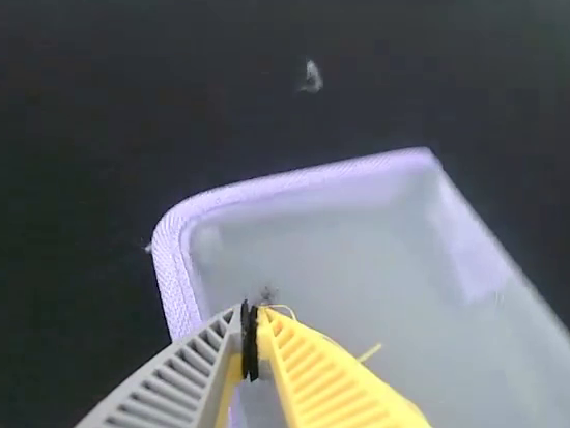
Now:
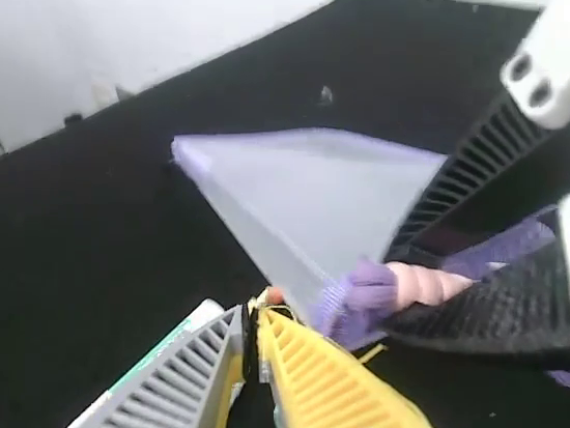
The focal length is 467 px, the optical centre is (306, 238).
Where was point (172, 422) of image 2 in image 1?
on the gripper
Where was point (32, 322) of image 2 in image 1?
out of view
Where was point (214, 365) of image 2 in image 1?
on the gripper
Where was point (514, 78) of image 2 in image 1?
moved
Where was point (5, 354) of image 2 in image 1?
out of view
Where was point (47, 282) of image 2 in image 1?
out of view
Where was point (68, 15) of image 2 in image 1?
out of view
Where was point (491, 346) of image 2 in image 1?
on the gripper
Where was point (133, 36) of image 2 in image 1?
out of view
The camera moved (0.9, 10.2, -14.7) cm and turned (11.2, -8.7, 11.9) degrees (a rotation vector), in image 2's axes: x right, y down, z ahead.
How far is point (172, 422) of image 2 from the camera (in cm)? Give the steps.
Match in image 1: it moves with the camera, so can't triangulate
Depth by eye ≈ 8.7 cm
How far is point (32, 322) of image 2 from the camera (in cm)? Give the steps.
Match in image 1: out of view, so can't triangulate
Depth by eye ≈ 27.5 cm
